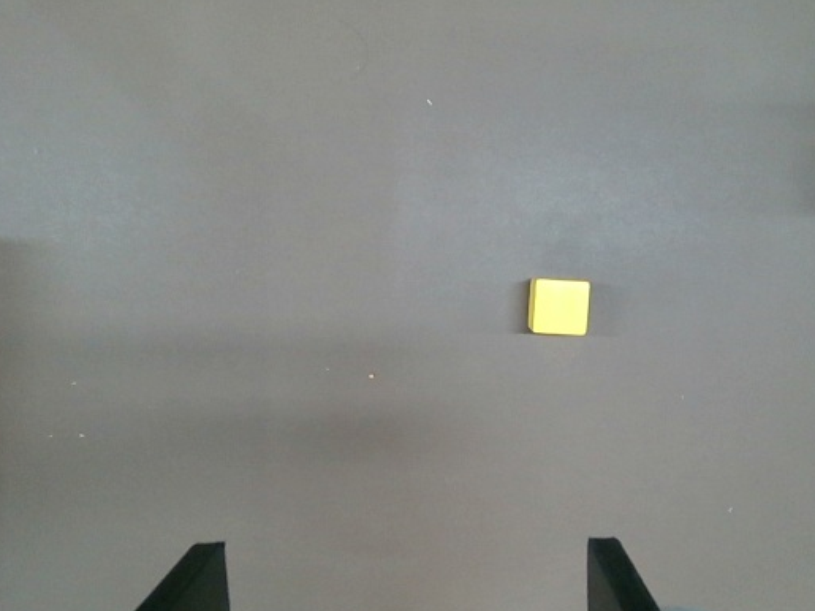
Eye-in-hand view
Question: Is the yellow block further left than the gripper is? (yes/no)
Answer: No

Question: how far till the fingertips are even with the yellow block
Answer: 0.404 m

